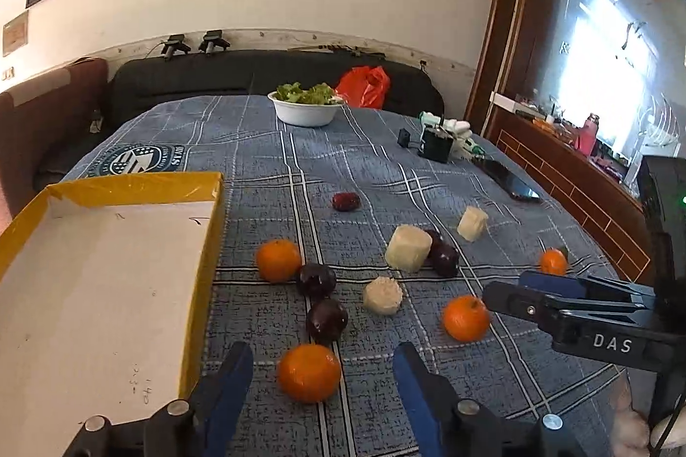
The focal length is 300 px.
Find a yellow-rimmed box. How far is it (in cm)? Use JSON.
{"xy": [81, 316], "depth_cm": 17.3}
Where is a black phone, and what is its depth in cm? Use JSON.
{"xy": [508, 181], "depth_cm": 46.2}
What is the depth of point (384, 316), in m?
0.23
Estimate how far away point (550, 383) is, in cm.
18.5
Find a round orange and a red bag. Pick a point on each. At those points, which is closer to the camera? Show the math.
Round orange: pixel (309, 369), depth ≈ 15.8 cm
Red bag: pixel (364, 86), depth ≈ 99.9 cm
Compare the depths: 15.8 < 99.9
Closer: round orange
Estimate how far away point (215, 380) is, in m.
0.09
